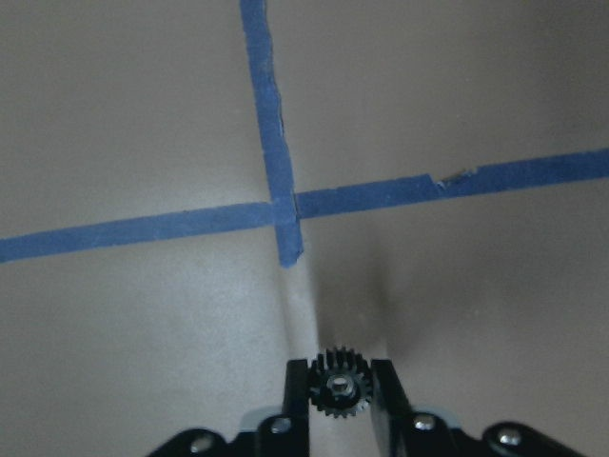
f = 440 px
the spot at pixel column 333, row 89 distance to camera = 6.3 inches
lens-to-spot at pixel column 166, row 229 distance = 6.9 inches
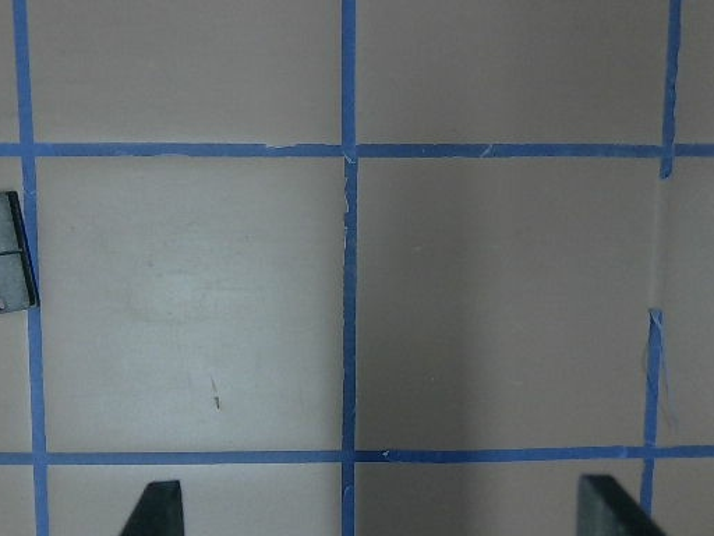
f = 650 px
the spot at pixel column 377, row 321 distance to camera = 19.8 inches
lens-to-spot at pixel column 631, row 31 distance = 19.3 inches
